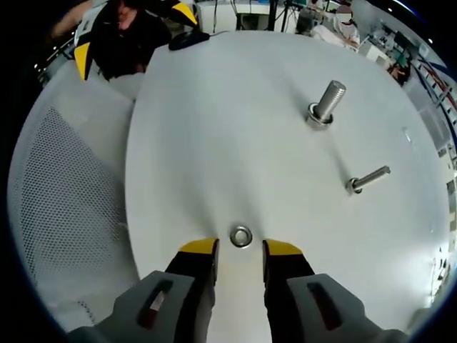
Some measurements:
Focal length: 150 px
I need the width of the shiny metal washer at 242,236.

Roughly 20mm.

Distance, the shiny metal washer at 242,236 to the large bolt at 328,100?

Roughly 161mm.

